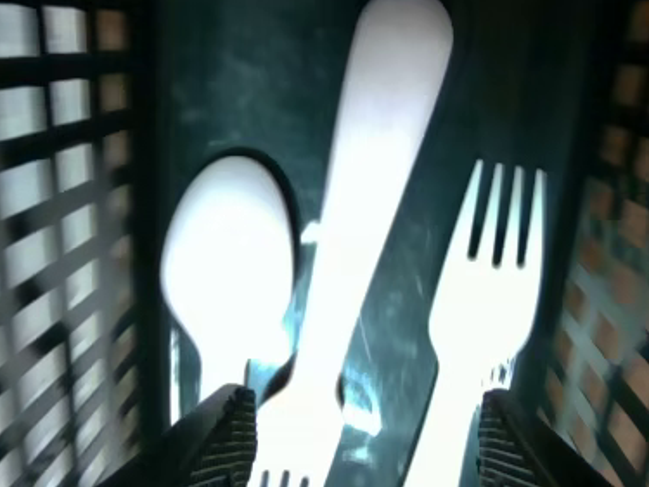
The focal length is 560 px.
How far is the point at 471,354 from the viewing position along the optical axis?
5.94 inches

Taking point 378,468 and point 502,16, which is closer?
point 502,16

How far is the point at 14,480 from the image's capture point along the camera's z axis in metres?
0.105

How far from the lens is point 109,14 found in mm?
115

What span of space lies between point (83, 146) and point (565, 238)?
11.1 centimetres

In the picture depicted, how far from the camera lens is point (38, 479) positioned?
11.3 cm

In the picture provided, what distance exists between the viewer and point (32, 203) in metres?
0.100

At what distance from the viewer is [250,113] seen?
0.453ft

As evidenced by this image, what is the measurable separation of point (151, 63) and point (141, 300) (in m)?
0.059

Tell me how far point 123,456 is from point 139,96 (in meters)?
0.091

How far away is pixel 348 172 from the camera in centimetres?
13.4

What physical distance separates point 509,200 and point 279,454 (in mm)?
98

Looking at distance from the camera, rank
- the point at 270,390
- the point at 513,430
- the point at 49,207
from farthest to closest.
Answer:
the point at 270,390
the point at 49,207
the point at 513,430

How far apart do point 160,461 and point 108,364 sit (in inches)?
2.79

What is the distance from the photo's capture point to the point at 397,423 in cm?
16.5

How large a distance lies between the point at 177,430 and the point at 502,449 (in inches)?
1.90

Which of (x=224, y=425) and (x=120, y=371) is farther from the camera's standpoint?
(x=120, y=371)

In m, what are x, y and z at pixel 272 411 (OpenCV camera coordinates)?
(-0.014, 0.047, 0.161)

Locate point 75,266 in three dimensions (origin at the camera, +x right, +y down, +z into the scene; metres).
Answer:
(-0.050, 0.004, 0.116)

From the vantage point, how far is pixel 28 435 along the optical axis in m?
0.107

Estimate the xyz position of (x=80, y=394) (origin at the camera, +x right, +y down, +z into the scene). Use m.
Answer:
(-0.052, 0.032, 0.124)

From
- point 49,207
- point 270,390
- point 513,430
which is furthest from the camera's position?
point 270,390

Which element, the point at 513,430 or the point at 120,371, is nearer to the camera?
the point at 513,430
